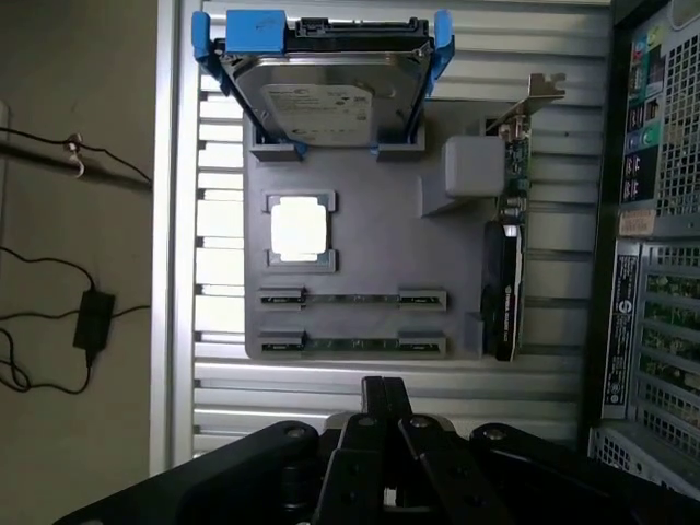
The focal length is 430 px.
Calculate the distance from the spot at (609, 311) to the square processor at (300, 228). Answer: about 24.9 centimetres
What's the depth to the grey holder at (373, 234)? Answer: about 34.5 centimetres
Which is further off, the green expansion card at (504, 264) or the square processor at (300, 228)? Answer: the square processor
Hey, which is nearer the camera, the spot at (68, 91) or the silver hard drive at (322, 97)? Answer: the silver hard drive at (322, 97)
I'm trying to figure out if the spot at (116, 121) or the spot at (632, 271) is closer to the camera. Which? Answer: the spot at (632, 271)
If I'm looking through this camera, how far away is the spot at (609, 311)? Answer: about 33.3 centimetres
